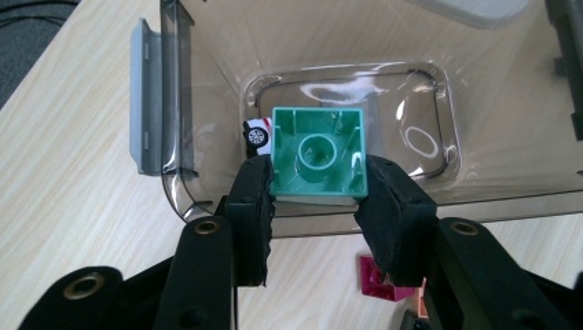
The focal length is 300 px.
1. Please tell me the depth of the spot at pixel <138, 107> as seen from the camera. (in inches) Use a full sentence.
The estimated depth of the spot at pixel <138, 107> from the camera is 6.4 in.
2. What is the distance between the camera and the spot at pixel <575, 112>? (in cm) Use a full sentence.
The estimated depth of the spot at pixel <575, 112> from the camera is 17.0 cm.
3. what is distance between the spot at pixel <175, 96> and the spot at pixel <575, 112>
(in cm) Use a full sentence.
The distance from the spot at pixel <175, 96> to the spot at pixel <575, 112> is 22.5 cm.
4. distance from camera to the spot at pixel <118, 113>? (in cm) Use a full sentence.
Along the camera's viewing axis, the spot at pixel <118, 113> is 28.9 cm out.
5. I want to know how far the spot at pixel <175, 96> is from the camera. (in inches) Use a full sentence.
The camera is separated from the spot at pixel <175, 96> by 6.2 in.
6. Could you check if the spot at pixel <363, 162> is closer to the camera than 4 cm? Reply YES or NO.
NO
